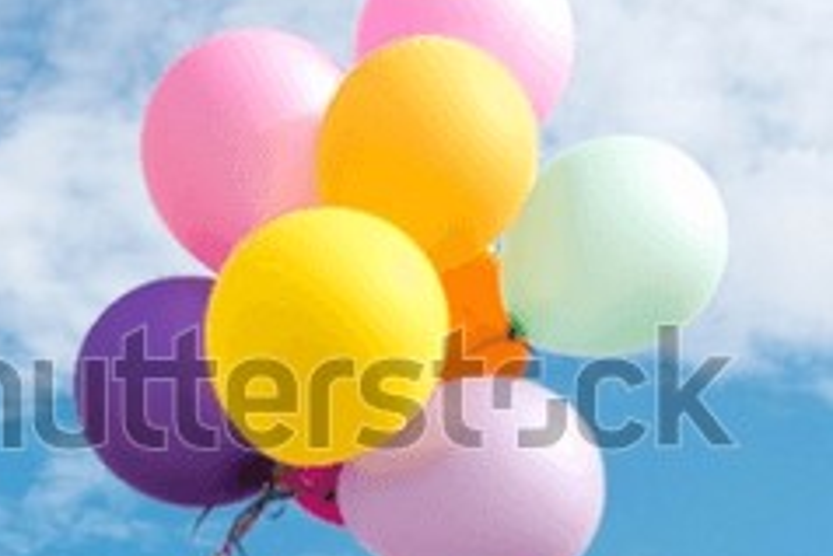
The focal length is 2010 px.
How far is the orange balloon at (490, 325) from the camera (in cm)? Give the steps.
Endpoints: (486, 253), (486, 376)
Physical size ~ 30.0 cm
Size in pixels = 376 - 253 = 123 px
Distance from the camera = focal length * physical size / size in pixels = 2010 * 30.0 / 123 = 490.2 cm
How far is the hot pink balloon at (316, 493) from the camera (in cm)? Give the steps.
Endpoints: (281, 480), (338, 480)
Physical size ~ 14.1 cm
Size in pixels = 338 - 281 = 57 px
Distance from the camera = focal length * physical size / size in pixels = 2010 * 14.1 / 57 = 497.2 cm
